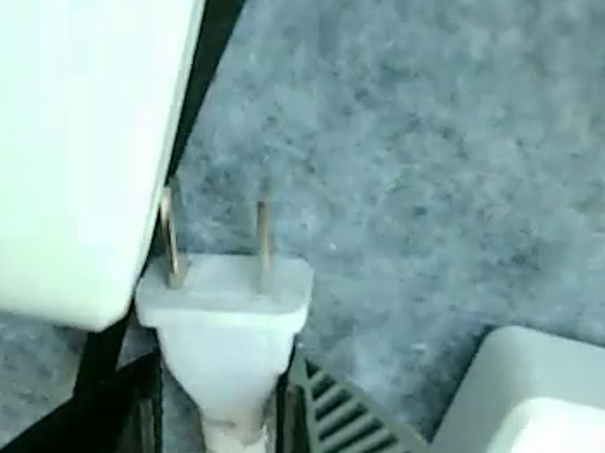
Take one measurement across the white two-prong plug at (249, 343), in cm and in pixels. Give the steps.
Actual size ≈ 2.2 cm
Edges: (174, 378), (306, 318)
Apparent size = √((306 - 174)² + (378 - 318)²) = 145 px
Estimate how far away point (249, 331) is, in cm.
10.8
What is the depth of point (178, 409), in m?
0.13
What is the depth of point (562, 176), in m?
0.10
